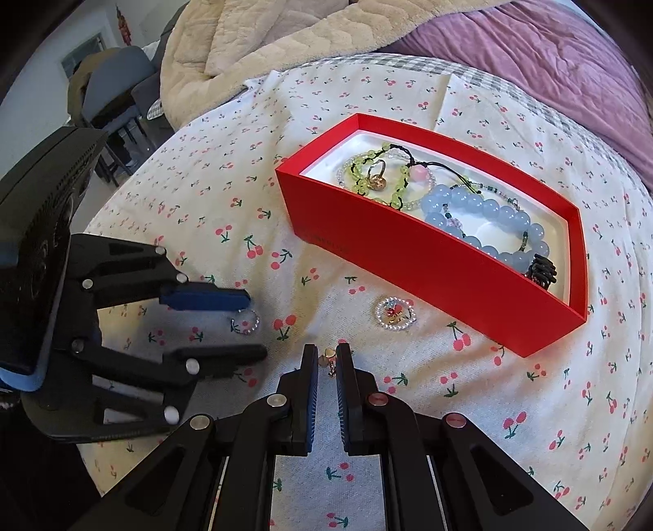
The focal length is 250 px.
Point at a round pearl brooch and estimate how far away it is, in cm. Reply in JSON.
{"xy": [394, 313], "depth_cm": 13.8}
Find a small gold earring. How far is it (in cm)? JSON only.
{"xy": [328, 360], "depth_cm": 13.2}
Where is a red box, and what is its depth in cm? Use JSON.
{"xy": [429, 261], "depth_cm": 11.2}
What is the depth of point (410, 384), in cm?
11.9
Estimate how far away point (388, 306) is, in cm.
14.0
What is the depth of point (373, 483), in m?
0.096
